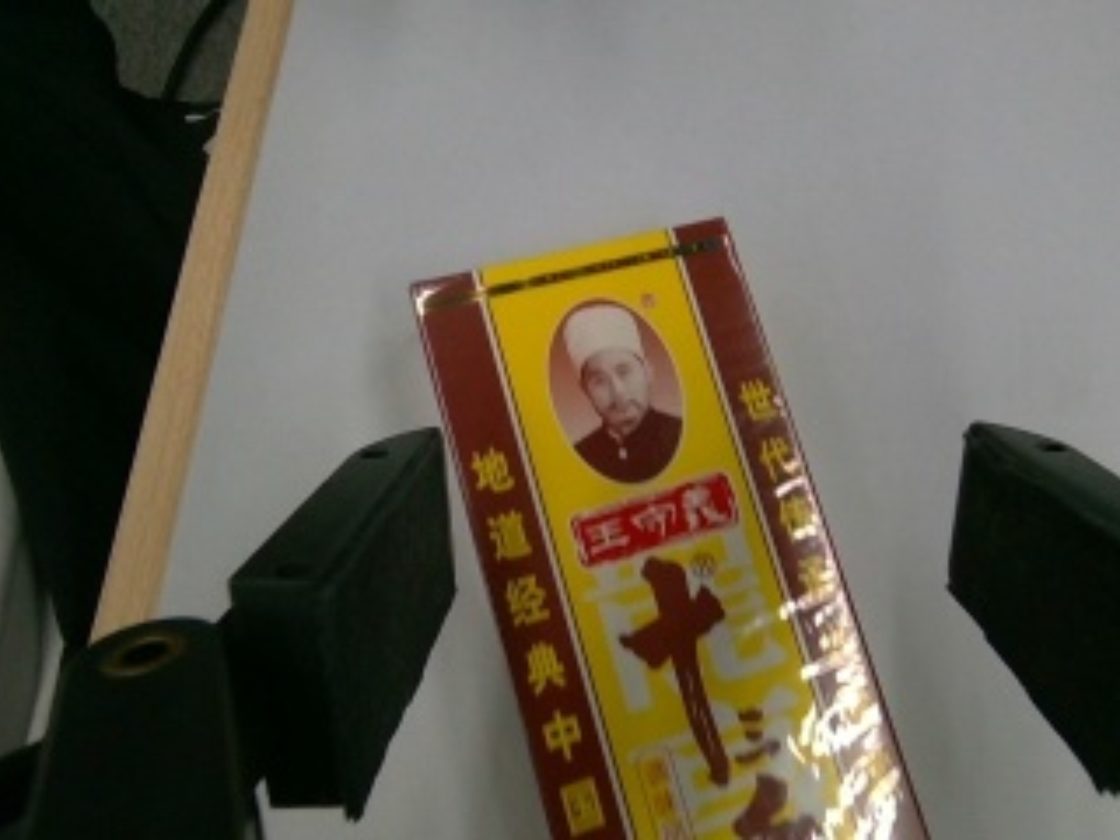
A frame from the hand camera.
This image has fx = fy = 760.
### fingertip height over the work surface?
4.5 cm.

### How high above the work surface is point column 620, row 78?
0.0 cm.

